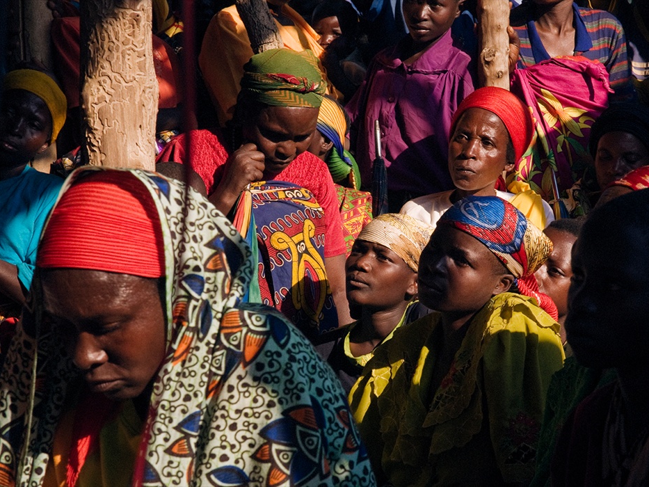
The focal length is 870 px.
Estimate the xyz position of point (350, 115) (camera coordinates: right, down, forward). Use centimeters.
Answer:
(18, -89, 606)

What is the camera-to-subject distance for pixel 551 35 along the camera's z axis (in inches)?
238

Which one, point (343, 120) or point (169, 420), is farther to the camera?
point (343, 120)

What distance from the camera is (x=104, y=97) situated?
3435mm

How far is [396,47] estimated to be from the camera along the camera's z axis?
19.5 ft

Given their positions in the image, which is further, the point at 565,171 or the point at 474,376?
the point at 565,171

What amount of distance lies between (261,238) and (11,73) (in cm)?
189

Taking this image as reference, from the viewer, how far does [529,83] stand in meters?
5.88

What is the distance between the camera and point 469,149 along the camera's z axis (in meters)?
5.01

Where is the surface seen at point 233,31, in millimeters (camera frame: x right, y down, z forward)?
(-604, -1404, 5751)

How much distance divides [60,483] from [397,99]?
3928mm

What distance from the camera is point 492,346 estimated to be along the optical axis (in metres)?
3.17

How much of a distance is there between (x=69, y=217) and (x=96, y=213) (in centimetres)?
8

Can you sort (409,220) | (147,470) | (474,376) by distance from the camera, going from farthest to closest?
1. (409,220)
2. (474,376)
3. (147,470)

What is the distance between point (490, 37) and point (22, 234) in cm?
311

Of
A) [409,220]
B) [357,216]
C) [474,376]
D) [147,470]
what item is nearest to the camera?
[147,470]

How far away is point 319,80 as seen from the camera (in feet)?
14.4

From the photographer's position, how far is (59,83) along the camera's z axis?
569 centimetres

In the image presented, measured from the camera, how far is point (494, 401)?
311 cm

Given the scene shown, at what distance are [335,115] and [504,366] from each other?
2807mm

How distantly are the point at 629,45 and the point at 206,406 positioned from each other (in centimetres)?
504

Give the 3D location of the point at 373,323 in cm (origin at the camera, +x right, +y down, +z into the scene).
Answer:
(24, 38, 414)

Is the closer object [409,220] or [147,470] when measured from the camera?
[147,470]
